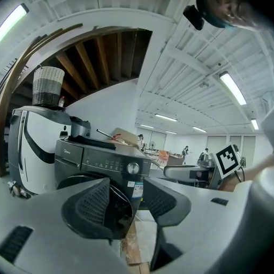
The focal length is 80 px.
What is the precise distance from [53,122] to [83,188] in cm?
81.2

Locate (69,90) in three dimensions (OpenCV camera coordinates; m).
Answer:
(-1.302, -0.937, 1.139)

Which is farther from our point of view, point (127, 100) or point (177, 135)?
point (177, 135)

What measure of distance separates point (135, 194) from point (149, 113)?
4297 mm

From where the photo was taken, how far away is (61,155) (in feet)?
1.14

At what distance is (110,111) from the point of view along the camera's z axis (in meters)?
1.77

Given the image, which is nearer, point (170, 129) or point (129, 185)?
point (129, 185)

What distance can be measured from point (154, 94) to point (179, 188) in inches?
119.00

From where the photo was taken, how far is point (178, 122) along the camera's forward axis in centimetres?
494.1

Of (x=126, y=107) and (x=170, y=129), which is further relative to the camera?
(x=170, y=129)

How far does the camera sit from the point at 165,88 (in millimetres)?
2182

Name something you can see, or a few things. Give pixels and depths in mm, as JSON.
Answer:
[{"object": "door", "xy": [118, 206], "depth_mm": 354}]

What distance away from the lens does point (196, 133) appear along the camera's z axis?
596.0cm

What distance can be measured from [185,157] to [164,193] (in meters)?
7.40

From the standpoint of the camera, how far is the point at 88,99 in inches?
62.87

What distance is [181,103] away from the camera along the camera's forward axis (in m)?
2.84

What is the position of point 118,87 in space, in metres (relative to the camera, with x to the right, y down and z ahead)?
(-0.436, -1.215, 1.758)

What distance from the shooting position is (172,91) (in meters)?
2.29
